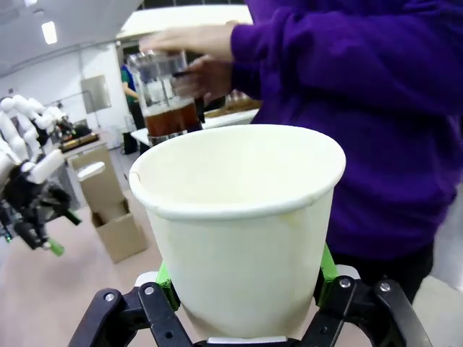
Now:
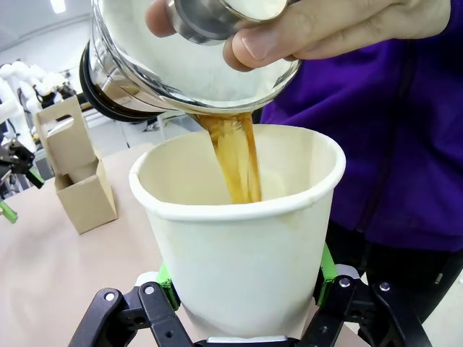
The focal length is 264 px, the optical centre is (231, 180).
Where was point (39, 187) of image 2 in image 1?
[77, 224]
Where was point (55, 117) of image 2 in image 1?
[88, 163]
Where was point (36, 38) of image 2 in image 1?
[28, 68]
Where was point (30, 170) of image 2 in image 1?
[69, 209]
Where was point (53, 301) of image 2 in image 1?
hidden
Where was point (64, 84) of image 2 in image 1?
[63, 118]
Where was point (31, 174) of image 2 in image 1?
[70, 213]
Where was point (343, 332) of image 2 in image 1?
hidden
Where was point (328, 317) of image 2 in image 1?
on the gripper
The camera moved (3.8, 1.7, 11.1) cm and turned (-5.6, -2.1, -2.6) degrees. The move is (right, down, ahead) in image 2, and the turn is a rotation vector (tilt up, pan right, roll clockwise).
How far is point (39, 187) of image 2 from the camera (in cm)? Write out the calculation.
In image 1: (77, 224)
Lens distortion: too large to triangulate
Depth: about 38.3 cm
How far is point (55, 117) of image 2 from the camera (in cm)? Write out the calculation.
In image 1: (88, 163)
Lens distortion: too large to triangulate
Depth: about 39.8 cm
